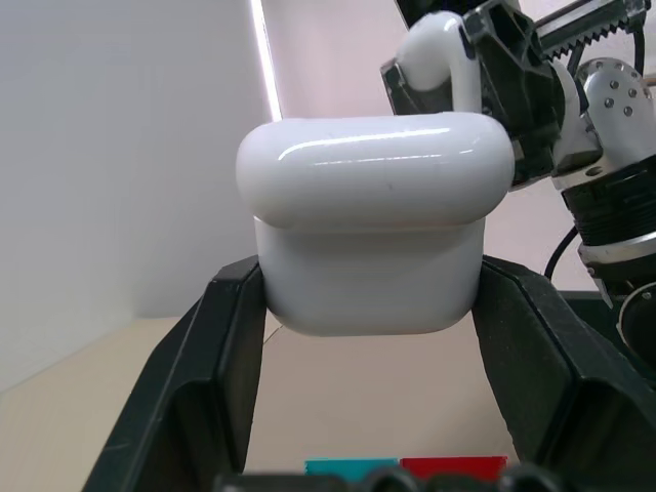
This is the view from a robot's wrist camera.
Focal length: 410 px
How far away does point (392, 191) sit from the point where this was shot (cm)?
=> 6.8 centimeters
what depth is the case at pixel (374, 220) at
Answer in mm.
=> 72 millimeters
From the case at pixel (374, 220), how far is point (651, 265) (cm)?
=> 24.8 centimeters
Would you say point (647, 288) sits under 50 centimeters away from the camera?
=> yes
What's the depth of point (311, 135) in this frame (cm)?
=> 6.9 centimeters
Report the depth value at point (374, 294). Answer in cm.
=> 8.6 centimeters
